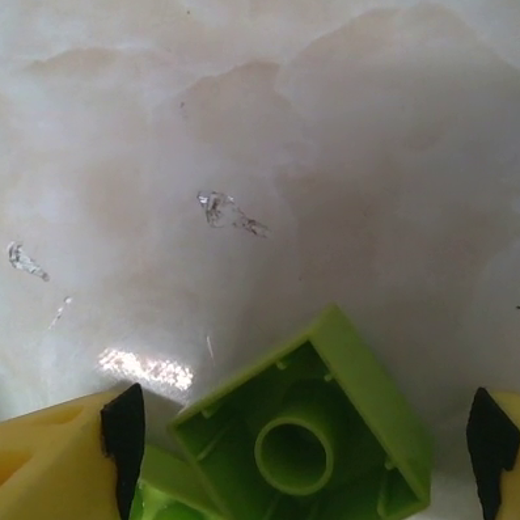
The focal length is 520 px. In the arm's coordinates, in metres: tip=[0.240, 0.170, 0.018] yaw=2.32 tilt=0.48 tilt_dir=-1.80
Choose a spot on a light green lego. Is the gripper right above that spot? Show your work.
Light green lego: at (315, 426)
Where the gripper would land: (304, 416)
Offset right in the image: about 0.005 m
Offset up in the image: about 0.004 m
Image right, in the arm's axes = (cos(yaw), sin(yaw)) = (cos(2.32), sin(2.32)) = (-0.681, 0.732)
Image up, in the arm's axes = (-sin(yaw), cos(yaw)) = (-0.732, -0.681)
Move = offset right * image right + offset up * image up = 0.005 * (-0.681, 0.732) + 0.004 * (-0.732, -0.681) = (-0.006, 0.001) m
New position = tip + move = (0.240, 0.170) + (-0.006, 0.001) = (0.234, 0.171) m
Distance to move = sqrt((-0.006)^2 + 0.001^2) = 0.006 m
Lined up (within 0.02 m)? 0.006 < 0.02, so yes
